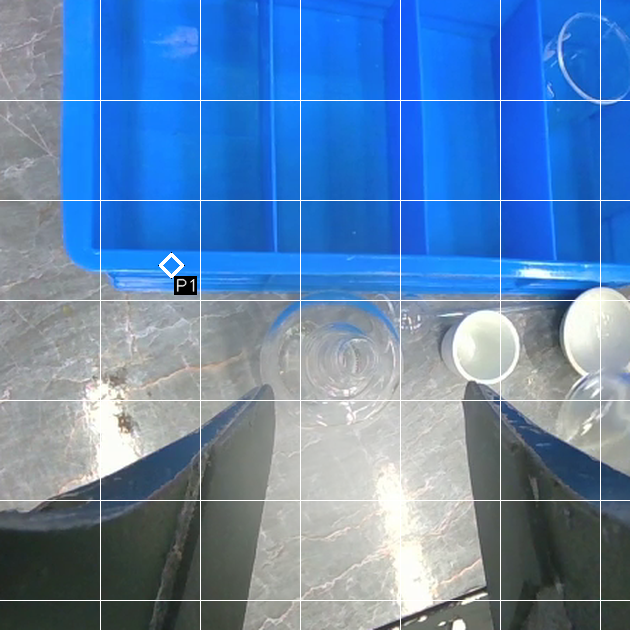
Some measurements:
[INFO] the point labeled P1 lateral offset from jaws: 87 mm to the left
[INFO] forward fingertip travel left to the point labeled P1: 93 mm
